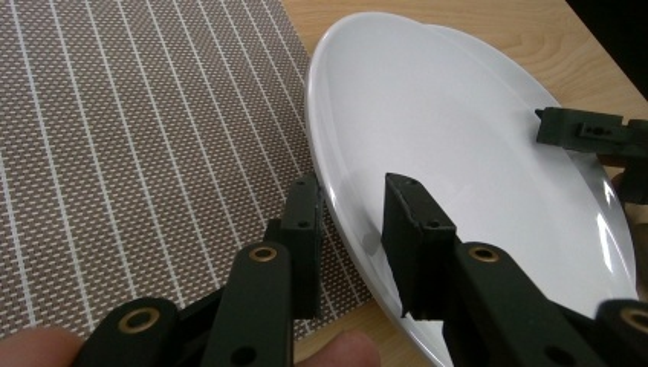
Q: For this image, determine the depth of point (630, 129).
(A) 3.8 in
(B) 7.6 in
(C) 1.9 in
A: (B)
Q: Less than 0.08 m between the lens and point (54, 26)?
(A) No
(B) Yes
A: (A)
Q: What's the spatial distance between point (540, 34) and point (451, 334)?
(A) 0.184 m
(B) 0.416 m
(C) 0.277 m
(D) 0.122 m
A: (B)
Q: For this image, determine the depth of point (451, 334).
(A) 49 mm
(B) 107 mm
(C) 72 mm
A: (C)
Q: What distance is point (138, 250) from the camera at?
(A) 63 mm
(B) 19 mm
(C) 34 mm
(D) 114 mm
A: (D)
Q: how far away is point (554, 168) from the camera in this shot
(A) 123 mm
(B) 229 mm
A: (B)
